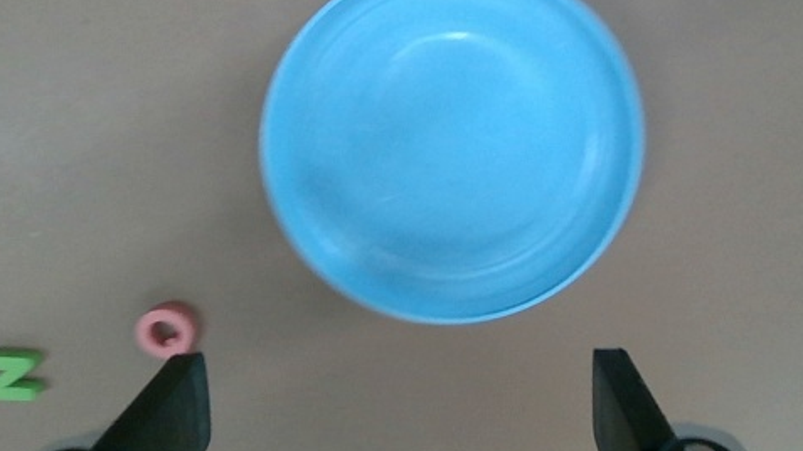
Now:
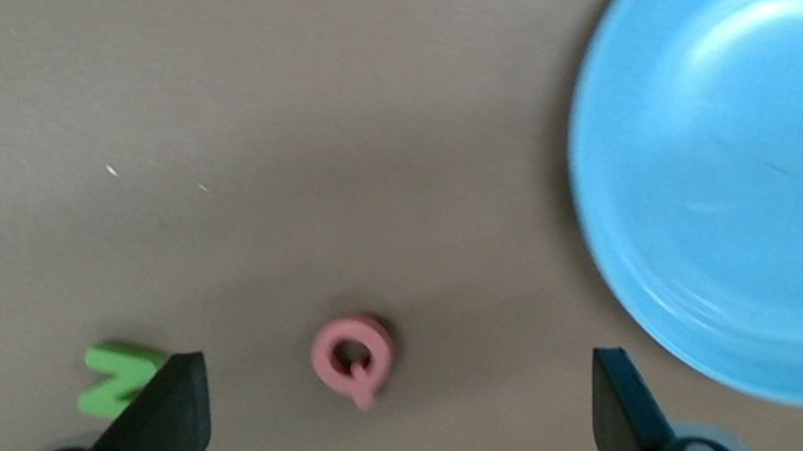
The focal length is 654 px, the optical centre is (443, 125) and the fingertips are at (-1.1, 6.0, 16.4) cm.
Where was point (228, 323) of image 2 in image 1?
[75, 323]
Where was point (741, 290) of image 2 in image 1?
[426, 252]
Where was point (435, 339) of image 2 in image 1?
[224, 311]
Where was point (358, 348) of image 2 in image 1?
[168, 327]
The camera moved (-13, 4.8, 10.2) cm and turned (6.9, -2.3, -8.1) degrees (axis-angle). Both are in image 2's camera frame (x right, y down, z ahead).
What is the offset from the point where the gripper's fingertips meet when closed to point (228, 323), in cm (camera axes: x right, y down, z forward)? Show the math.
Match in image 1: (75, 323)
Lens distortion: small
With the camera's turn undone = (75, 323) rotated by (-6.9, 2.3, 8.1) degrees = (65, 353)
Shift in x = 65 - 228 = -163 px
Pixels from centre = 65 - 443 = -378 px
Depth = (focal length * move right - pixels from centre * move ahead) / shift = (654 * (-13) - (-378) * 10.2) / (-163) = (-8502 - (-3855.6)) / (-163) = -4646.4 / (-163) = 28.5 cm
Right of the camera = (x - centre x) * depth / focal length = (228 - 443) * 28.5 / 654 = -9.4 cm
Down from the camera = (y - centre y) * depth / focal length = (323 - 125) * 28.5 / 654 = 8.6 cm
From the fingertips = (right, down, depth) - fingertips = (-9.4, 8.6, 28.5) - (-1.1, 6.0, 16.4) = (-8.3, 2.6, 12.1) cm
Would the fingertips close on that exact spot? no
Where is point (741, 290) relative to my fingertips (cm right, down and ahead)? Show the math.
Match in image 1: (426, 252)
Lens distortion: small
With the camera's turn undone = (426, 252) rotated by (-6.9, 2.3, 8.1) degrees = (428, 334)
Shift in x = 428 - 741 = -313 px
Pixels from centre = 428 - 443 = -15 px
Depth = (focal length * move right - pixels from centre * move ahead) / shift = (654 * (-13) - (-15) * 10.2) / (-313) = (-8502 - (-153)) / (-313) = -8349 / (-313) = 26.7 cm
Right of the camera = (x - centre x) * depth / focal length = (741 - 443) * 26.7 / 654 = 12.2 cm
Down from the camera = (y - centre y) * depth / focal length = (290 - 125) * 26.7 / 654 = 6.7 cm
From the fingertips = (right, down, depth) - fingertips = (12.2, 6.7, 26.7) - (-1.1, 6.0, 16.4) = (13.3, 0.7, 10.3) cm
Would the fingertips close on that exact spot? no
